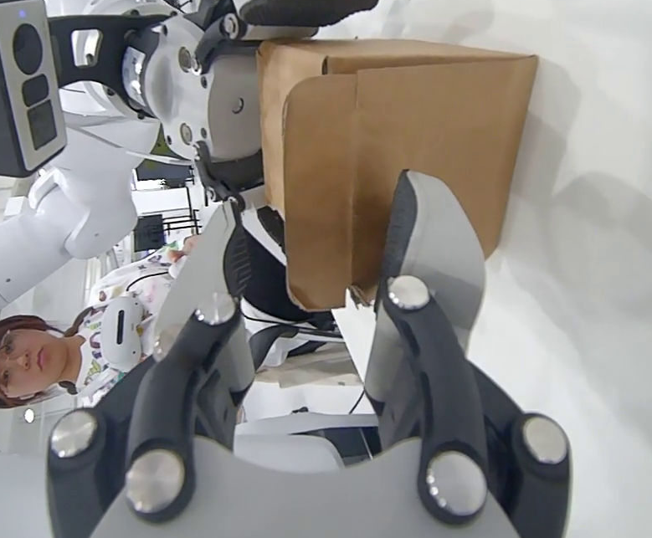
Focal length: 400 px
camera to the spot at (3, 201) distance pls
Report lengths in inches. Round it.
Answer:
~193 in
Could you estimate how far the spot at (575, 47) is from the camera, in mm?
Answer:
~114 mm
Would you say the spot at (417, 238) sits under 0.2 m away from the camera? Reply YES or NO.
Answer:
YES
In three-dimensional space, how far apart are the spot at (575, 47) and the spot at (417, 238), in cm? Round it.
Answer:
~9 cm
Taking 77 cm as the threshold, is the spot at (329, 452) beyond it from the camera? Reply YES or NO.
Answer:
NO
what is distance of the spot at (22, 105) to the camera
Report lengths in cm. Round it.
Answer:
~13 cm
